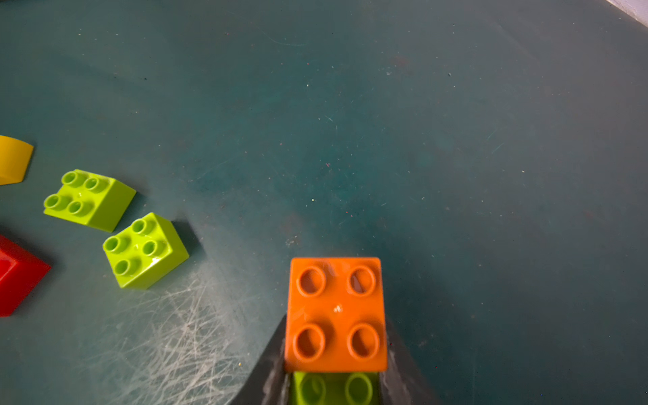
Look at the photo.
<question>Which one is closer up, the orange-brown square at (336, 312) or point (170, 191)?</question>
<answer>The orange-brown square at (336, 312).</answer>
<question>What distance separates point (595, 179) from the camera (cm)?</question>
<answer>19.2cm.</answer>
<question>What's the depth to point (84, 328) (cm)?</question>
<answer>14.4cm.</answer>
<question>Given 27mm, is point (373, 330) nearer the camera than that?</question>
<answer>No.</answer>
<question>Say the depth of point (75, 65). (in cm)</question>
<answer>23.2cm.</answer>
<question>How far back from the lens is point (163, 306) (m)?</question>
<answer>0.149m.</answer>
